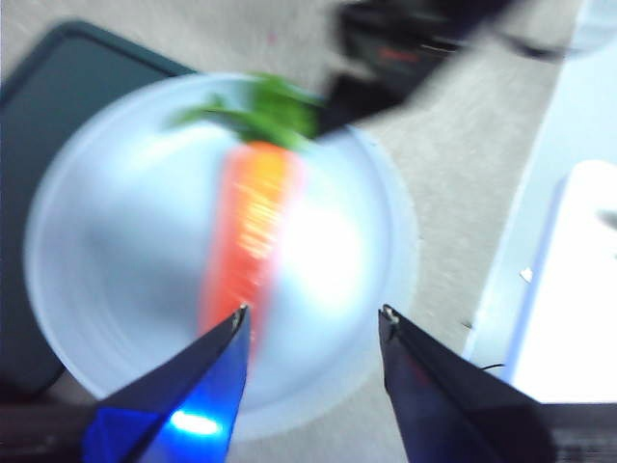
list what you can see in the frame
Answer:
A toy-like orange carrot with a green top, a pale round dish, a dark flat object on the left, a white object on the right, black gripper fingers and another dark blurry object at the top.
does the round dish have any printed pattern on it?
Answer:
No, it looks plain, with no printed pattern visible.
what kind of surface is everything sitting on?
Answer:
speckled grey surface
Please report the distance between the lens and point [536, 33].
Answer:
Roughly 42.8 cm from the viewpoint.
